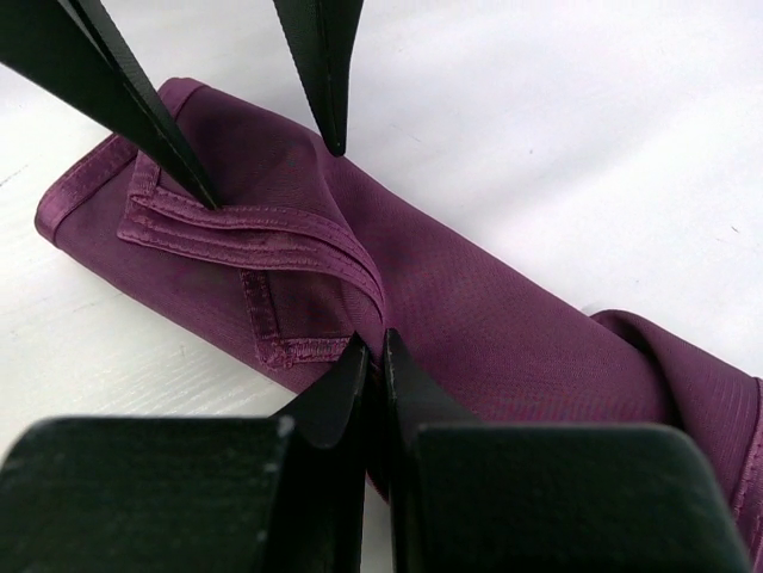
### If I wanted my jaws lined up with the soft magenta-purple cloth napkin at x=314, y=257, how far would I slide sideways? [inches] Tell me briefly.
From here, 0.7 inches left.

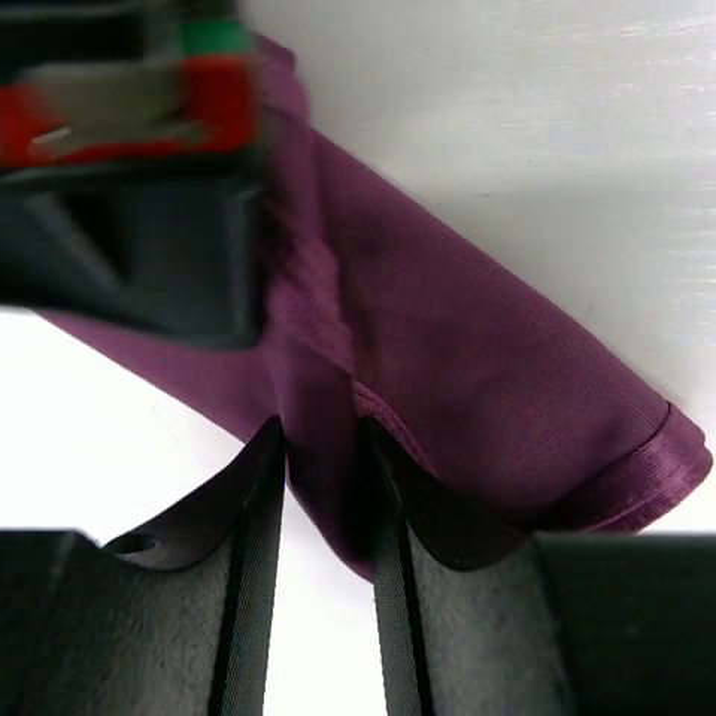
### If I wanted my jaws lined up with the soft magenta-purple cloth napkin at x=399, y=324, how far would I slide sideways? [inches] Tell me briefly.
From here, 0.6 inches right.

